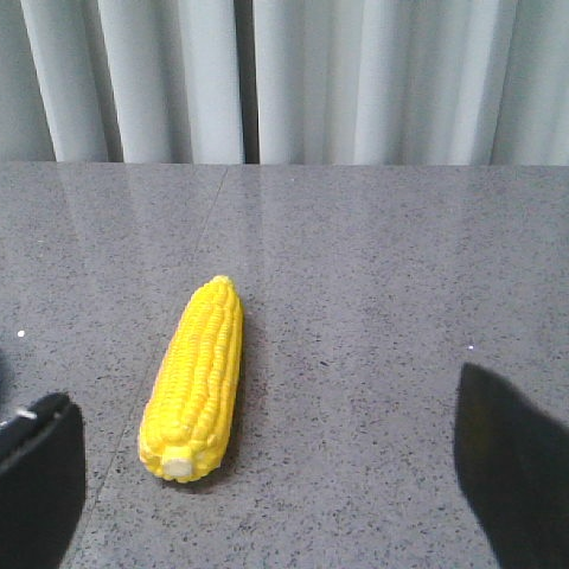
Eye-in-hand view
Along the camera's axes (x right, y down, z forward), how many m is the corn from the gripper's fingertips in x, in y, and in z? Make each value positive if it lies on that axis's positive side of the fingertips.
(-0.043, 0.050, 0.189)

